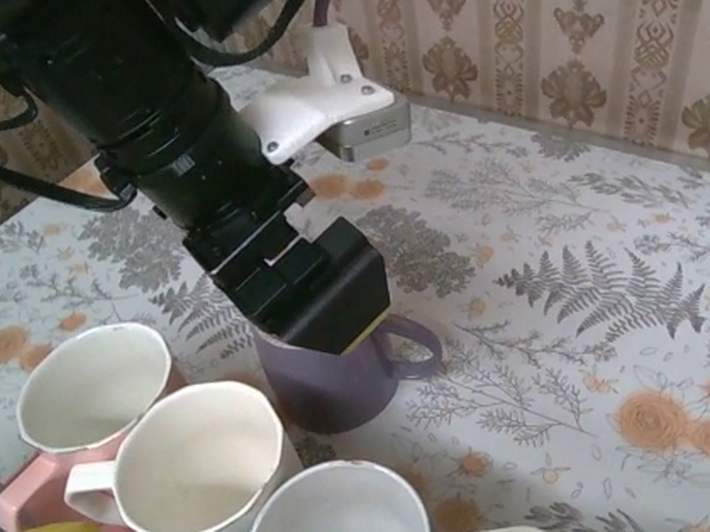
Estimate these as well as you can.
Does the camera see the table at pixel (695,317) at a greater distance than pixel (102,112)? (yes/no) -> Yes
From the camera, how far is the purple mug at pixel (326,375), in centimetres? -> 40.5 cm
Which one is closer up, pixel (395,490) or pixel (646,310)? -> Pixel (395,490)
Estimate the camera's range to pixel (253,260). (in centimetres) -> 30.5 cm
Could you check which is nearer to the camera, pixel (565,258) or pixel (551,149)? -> Pixel (565,258)
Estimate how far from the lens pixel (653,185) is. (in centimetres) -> 56.3 cm
